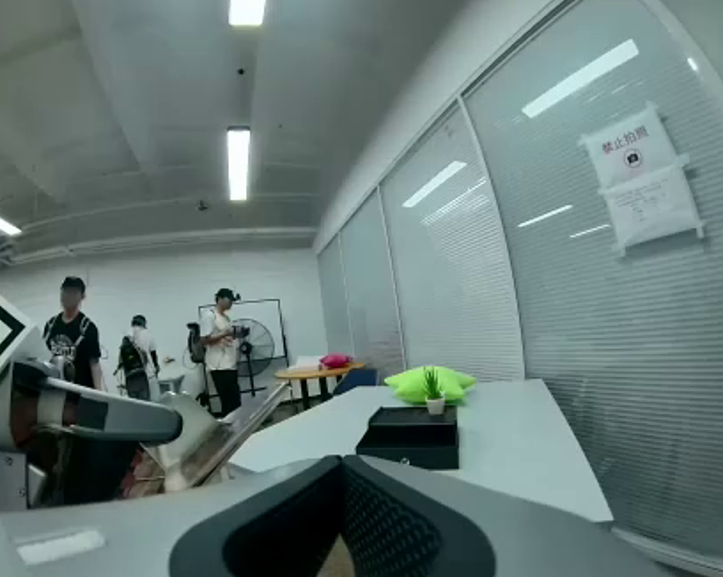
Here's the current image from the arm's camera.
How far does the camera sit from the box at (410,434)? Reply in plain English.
62 centimetres from the camera.
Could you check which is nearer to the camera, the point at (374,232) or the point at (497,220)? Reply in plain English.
The point at (497,220) is closer.
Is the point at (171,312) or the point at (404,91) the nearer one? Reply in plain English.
I'd say the point at (404,91).
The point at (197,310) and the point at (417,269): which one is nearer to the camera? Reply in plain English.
the point at (417,269)
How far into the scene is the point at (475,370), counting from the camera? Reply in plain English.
I'd estimate 146 centimetres.
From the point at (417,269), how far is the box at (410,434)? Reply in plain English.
Roughly 146 centimetres in a straight line.
